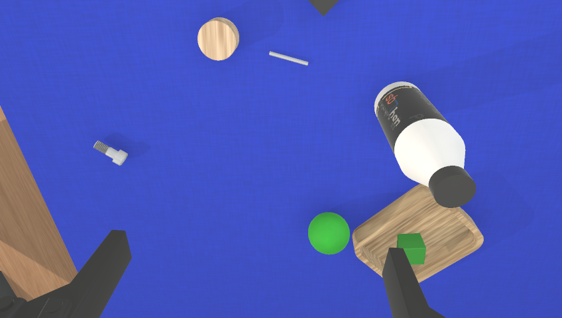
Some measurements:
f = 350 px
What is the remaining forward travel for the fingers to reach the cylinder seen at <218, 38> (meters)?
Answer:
0.277 m.
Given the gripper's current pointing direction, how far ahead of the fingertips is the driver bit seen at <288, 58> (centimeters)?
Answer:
29.6 cm.
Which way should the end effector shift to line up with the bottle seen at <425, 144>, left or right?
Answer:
Right.
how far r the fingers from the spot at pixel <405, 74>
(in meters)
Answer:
0.329 m.
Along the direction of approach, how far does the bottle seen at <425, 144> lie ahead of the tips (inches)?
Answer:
6.3 in.
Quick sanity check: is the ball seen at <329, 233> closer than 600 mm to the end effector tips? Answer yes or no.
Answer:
Yes.
